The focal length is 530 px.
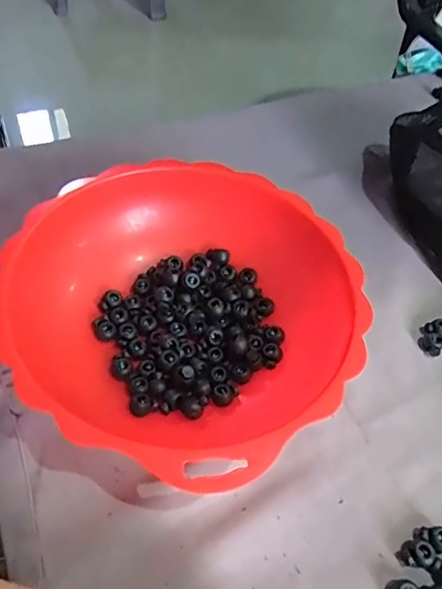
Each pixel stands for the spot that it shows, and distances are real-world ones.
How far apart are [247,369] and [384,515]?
13.0cm

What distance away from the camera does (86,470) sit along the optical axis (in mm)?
346

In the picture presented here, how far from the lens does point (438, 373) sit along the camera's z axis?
1.387 ft

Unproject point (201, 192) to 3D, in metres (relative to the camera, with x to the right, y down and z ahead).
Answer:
(-0.016, -0.083, 0.432)

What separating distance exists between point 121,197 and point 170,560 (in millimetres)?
262

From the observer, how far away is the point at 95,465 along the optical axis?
0.35 meters

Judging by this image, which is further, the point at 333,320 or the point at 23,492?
the point at 333,320

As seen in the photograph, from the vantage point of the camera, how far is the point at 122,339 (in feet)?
1.31

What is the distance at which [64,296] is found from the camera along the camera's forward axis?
1.291 feet

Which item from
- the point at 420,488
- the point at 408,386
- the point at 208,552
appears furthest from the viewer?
the point at 408,386

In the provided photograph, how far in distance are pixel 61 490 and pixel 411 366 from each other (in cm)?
27.4

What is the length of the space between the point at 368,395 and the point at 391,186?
0.25 metres

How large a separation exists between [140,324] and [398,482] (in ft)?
0.70

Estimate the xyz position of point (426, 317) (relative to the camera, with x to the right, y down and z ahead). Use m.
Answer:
(0.174, 0.019, 0.456)

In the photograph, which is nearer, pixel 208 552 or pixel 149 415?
pixel 208 552

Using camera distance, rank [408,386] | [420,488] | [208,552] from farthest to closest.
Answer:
[408,386], [420,488], [208,552]

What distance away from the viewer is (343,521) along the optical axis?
13.54 inches

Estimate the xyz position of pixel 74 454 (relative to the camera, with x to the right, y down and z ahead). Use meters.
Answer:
(-0.097, 0.106, 0.349)

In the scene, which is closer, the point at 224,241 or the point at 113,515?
the point at 113,515

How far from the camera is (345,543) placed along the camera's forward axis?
0.34 metres

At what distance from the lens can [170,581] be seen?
0.32 metres

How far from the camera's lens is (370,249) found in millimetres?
496

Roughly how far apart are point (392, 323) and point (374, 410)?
0.08 metres
